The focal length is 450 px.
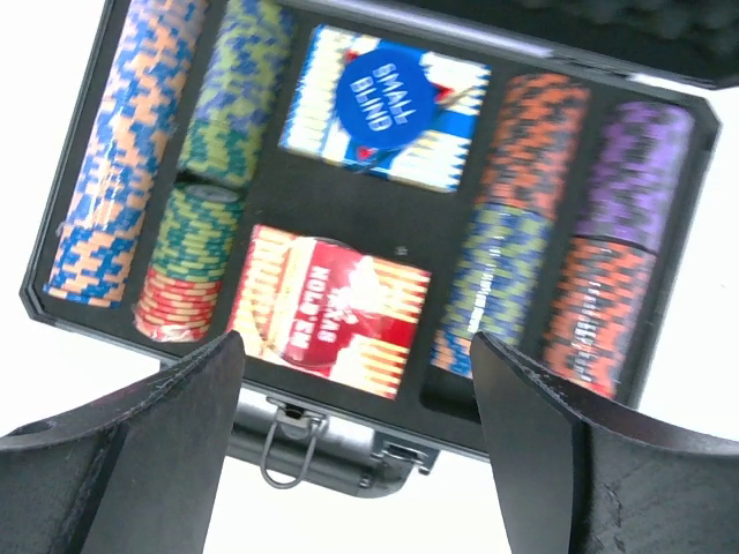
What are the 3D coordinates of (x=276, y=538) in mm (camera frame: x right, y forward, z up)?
(-59, 287, -165)

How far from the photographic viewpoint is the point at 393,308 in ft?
0.731

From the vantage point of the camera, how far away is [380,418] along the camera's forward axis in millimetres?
231

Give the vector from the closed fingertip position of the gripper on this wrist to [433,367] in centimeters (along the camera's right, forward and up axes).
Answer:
(3.7, 8.3, -2.4)

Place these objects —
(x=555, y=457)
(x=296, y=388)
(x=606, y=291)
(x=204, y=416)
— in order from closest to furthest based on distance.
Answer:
1. (x=555, y=457)
2. (x=204, y=416)
3. (x=606, y=291)
4. (x=296, y=388)

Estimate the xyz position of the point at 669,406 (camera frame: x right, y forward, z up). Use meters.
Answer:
(0.183, 0.273, -0.077)

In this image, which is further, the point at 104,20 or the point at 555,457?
the point at 104,20

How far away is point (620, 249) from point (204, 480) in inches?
7.80

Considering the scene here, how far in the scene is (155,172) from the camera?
24.1 cm

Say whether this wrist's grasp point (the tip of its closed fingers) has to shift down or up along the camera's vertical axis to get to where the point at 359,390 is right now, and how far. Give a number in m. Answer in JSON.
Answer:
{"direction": "down", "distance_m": 0.036}

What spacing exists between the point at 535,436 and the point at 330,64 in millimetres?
203

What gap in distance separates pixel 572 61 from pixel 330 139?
0.423 ft

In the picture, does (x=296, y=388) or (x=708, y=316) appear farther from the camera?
(x=708, y=316)

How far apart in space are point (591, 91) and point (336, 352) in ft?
0.598

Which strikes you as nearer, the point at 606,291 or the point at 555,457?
the point at 555,457

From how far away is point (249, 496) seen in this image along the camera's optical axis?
288 mm

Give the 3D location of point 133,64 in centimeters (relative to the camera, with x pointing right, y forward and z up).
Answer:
(-12.0, 22.7, 11.0)

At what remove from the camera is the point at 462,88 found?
0.724 ft

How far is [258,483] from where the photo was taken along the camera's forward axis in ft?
0.945

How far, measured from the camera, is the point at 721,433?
0.271 meters

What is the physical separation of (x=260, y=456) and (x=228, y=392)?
0.520ft

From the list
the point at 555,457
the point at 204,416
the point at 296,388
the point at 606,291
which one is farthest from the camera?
the point at 296,388

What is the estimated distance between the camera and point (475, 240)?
0.727 feet

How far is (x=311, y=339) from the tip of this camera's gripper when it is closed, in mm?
79

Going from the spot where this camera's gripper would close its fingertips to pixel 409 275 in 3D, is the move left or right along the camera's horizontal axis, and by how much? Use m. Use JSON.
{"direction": "right", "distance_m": 0.023}

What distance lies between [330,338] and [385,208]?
0.235 ft

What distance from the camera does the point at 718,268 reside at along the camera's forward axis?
0.895 ft
